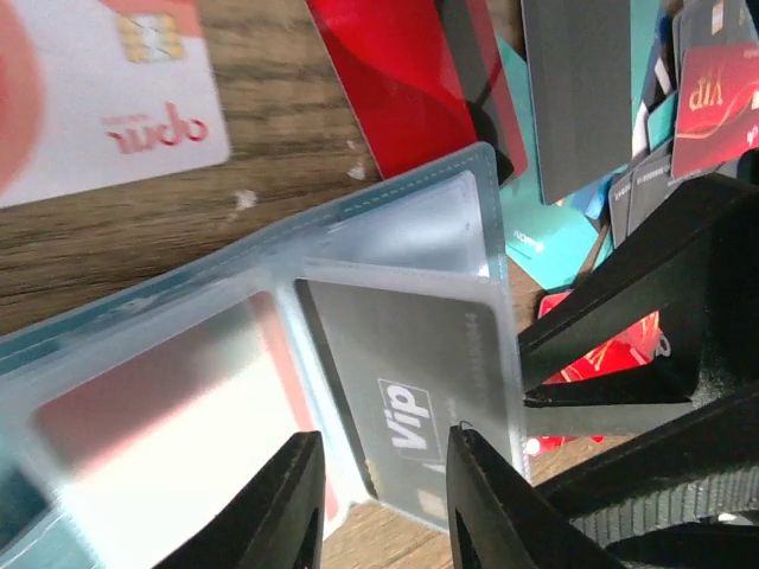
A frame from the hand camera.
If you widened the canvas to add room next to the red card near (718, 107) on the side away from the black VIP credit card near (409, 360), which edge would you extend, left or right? right
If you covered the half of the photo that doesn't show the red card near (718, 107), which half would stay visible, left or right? right
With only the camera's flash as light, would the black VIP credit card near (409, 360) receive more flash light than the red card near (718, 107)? yes
